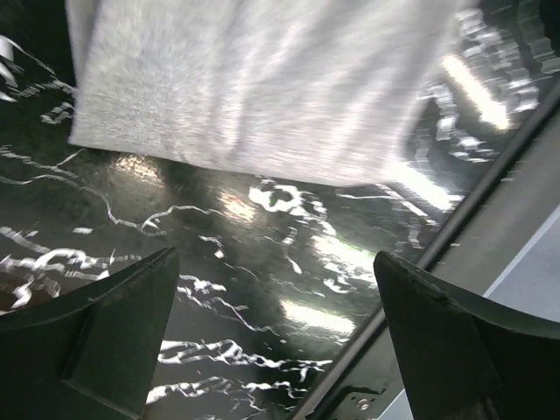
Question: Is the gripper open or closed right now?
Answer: Open

Question: How far away does point [354, 66] sit from the point where this was shot, in millimeters? Answer in JSON.
Answer: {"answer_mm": 204}

Question: How far back from the lens is point [501, 299], in millimeters? Answer in JSON.
Answer: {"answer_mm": 466}

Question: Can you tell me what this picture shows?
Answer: A gripper's two black fingers are above a shiny, dark, white-veined marble-look surface with a piece of light grey fabric lying on it.

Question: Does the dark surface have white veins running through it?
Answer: Yes, white veins run across the dark surface.

Question: How much distance separates the camera from the shirt at [262, 87], in millimeters? Answer in JSON.
Answer: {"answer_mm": 200}

Question: Estimate the camera's range to point [101, 293]. I need it in millimeters. Answer in JSON.
Answer: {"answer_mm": 90}

